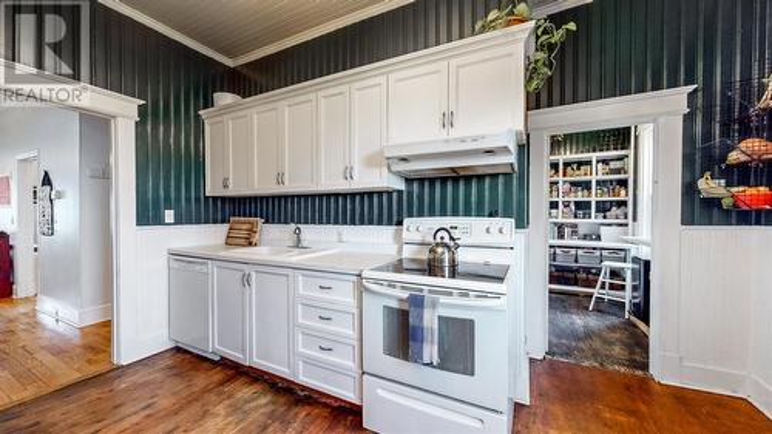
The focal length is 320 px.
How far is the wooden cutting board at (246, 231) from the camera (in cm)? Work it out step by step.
Edges: (226, 231), (261, 231)
Physical span ≈ 34.0 cm
Span in pixels = 261 − 226 = 35 px
Distance = focal length × physical span / span in pixels = 320 × 34.0 / 35 = 310.9 cm
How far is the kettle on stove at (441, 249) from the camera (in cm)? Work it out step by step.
Edges: (444, 227), (441, 277)
Physical span ≈ 29.5 cm
Span in pixels = √((444 − 441)² + (277 − 227)²) = 50 px
Distance = focal length × physical span / span in pixels = 320 × 29.5 / 50 = 188.8 cm
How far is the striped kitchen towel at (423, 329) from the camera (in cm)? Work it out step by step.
Edges: (422, 293), (425, 365)
Physical span ≈ 35.5 cm
Span in pixels = √((425 − 422)² + (365 − 293)²) = 72 px
Distance = focal length × physical span / span in pixels = 320 × 35.5 / 72 = 157.8 cm
